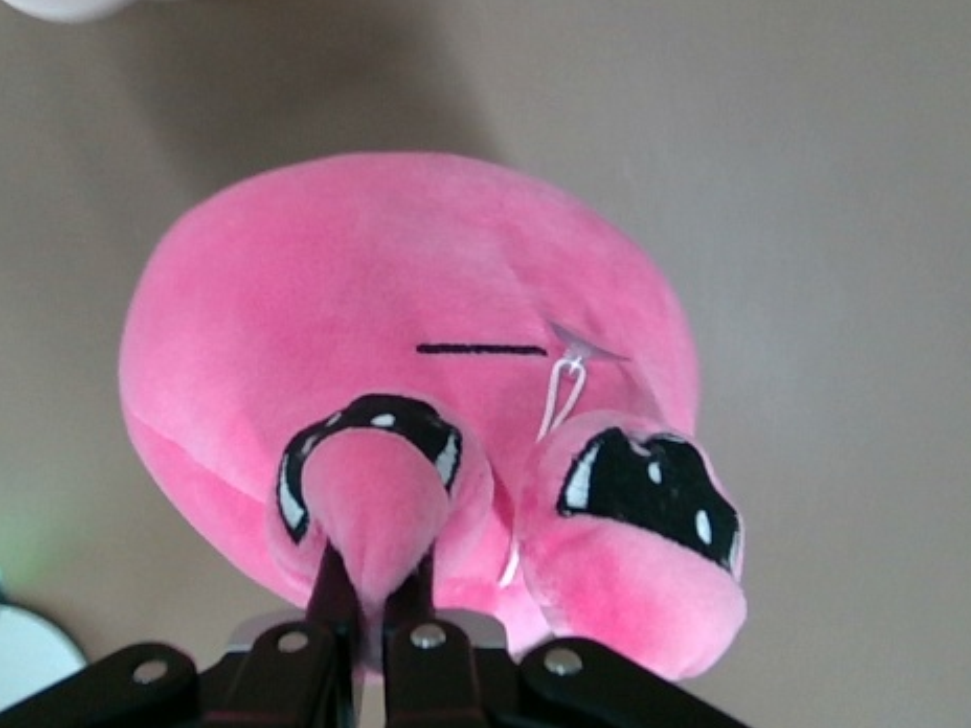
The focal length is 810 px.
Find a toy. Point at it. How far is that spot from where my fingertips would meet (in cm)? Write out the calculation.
Where the fingertips would meet: pixel (380, 574), depth ≈ 16.4 cm
Toy: pixel (394, 358), depth ≈ 20.5 cm
Ahead = object depth − fingertip depth = 20.5 − 16.4 = 4.1 cm
Right of the fingertips ≈ 0.1 cm
Down from the fingertips ≈ -4.0 cm
Total distance = √(ahead² + right² + down²) = √(4.1² + 0.1² + (-4.0)²) = 5.7 cm
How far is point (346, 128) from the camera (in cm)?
54.2
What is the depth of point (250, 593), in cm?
62.4
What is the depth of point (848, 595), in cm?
57.6
